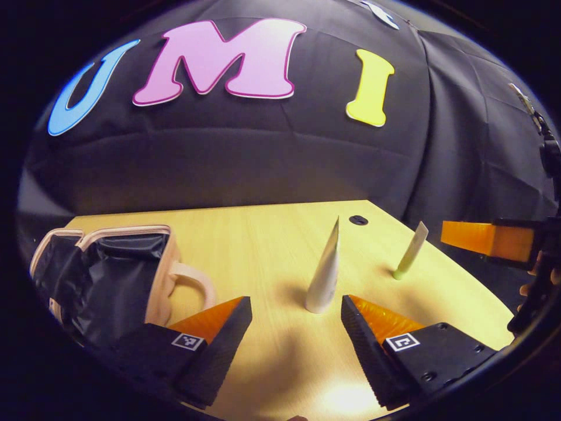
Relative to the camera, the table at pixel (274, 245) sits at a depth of 0.375 m.
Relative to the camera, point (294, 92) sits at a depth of 0.338 m.
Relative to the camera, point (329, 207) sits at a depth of 0.537 m.
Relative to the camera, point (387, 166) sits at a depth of 0.534 m.
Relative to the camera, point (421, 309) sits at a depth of 0.206 m.
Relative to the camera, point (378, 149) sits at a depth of 0.487 m.
